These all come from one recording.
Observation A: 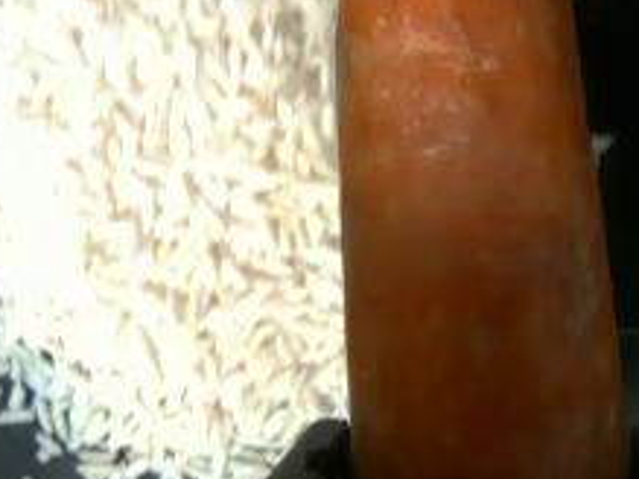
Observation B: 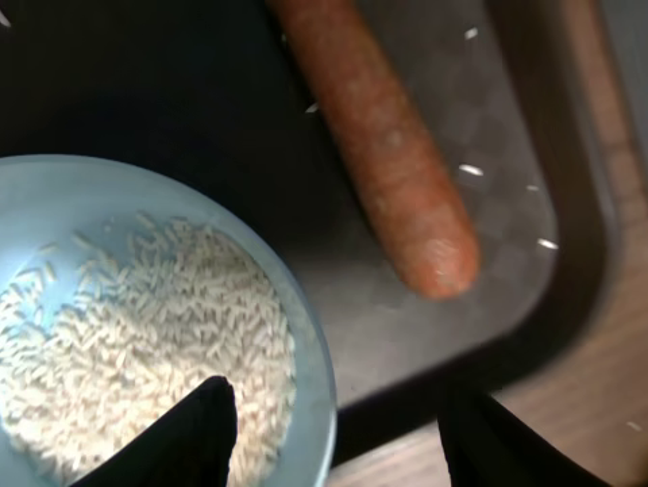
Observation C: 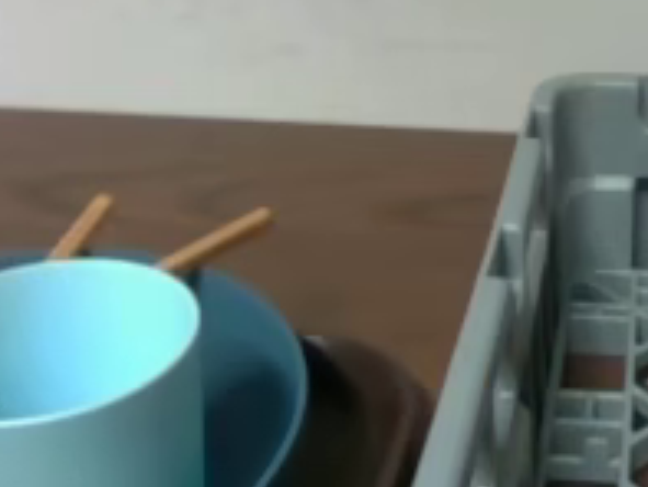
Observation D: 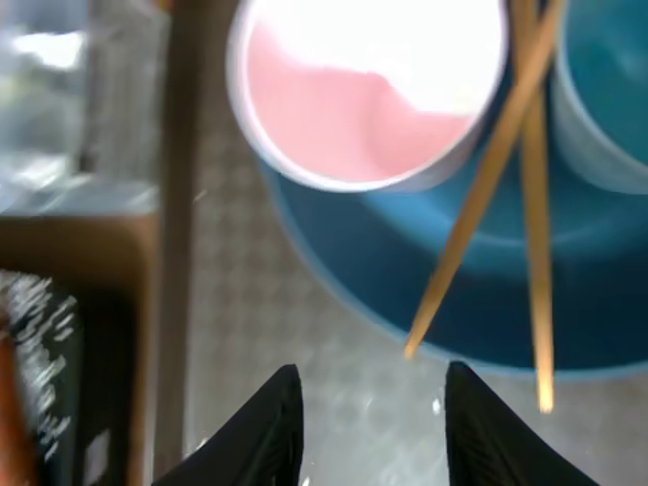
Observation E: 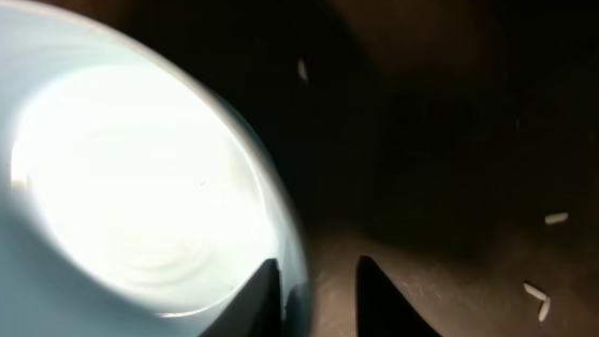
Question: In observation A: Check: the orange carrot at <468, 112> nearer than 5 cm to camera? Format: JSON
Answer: {"value": false}

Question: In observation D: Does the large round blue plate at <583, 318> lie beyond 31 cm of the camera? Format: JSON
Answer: {"value": false}

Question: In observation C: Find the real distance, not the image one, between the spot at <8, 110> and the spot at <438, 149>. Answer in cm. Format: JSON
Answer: {"value_cm": 26.5}

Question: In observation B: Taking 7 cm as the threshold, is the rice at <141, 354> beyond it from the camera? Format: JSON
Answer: {"value": true}

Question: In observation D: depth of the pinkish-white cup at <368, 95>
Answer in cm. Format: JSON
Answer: {"value_cm": 12.9}

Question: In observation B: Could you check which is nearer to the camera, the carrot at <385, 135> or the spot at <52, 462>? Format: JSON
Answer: {"value": "carrot at <385, 135>"}

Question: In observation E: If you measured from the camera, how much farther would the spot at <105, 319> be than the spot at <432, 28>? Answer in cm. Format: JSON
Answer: {"value_cm": 3.9}

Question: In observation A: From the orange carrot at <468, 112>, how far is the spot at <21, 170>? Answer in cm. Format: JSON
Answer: {"value_cm": 9.7}

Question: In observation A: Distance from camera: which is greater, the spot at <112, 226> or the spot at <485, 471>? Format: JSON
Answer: {"value": "spot at <112, 226>"}

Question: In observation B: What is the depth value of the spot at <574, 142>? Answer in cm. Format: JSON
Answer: {"value_cm": 14.1}

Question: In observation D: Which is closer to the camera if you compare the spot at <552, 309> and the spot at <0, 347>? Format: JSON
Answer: {"value": "spot at <552, 309>"}

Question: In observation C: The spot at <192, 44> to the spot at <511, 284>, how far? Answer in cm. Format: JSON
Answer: {"value_cm": 40.9}

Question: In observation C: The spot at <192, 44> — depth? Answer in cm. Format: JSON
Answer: {"value_cm": 65.0}

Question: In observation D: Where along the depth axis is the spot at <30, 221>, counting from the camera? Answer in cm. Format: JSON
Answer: {"value_cm": 29.3}

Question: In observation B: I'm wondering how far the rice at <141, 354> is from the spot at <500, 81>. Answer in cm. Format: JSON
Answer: {"value_cm": 14.3}

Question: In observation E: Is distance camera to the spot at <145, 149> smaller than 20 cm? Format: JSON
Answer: {"value": true}

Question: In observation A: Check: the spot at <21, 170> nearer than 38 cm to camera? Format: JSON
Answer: {"value": true}

